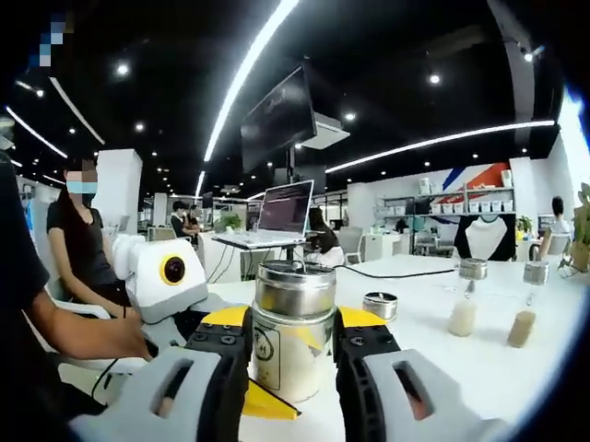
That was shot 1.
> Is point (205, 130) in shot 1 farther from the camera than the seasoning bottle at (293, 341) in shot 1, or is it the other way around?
point (205, 130) in shot 1
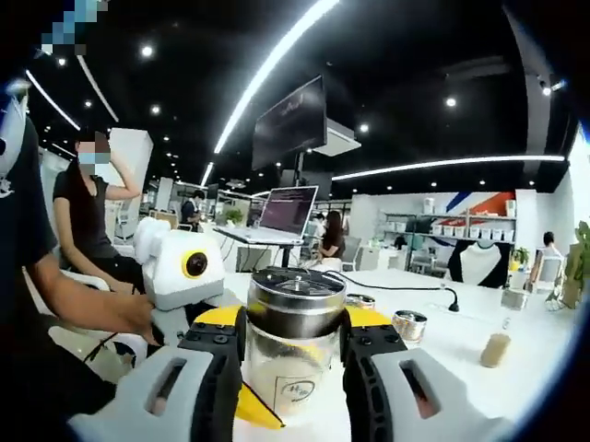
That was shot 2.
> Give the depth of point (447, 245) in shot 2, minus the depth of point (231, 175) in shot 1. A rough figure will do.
-8ft
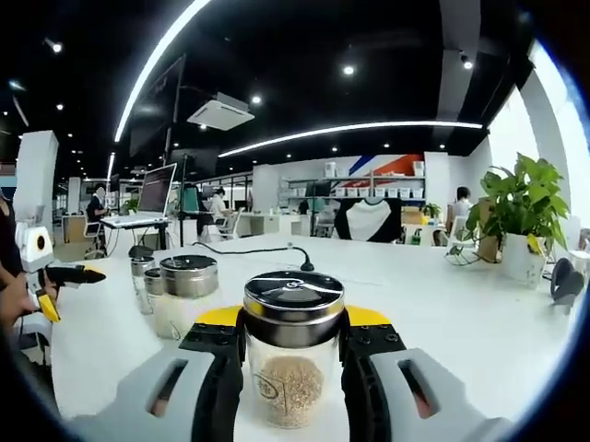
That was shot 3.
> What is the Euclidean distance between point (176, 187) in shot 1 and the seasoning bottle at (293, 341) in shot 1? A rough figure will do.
24ft
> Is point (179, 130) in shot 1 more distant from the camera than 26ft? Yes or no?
no
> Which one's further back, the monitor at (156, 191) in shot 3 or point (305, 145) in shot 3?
point (305, 145) in shot 3
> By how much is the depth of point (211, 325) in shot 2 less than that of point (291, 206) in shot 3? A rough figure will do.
18ft
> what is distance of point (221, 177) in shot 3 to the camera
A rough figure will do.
18ft
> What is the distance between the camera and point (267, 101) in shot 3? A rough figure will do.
10ft
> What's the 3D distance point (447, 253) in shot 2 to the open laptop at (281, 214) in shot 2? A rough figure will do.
15ft
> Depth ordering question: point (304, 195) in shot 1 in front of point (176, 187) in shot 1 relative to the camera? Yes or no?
yes
